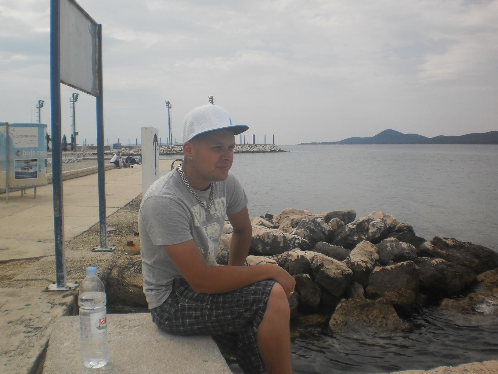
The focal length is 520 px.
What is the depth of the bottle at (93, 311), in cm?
150.8
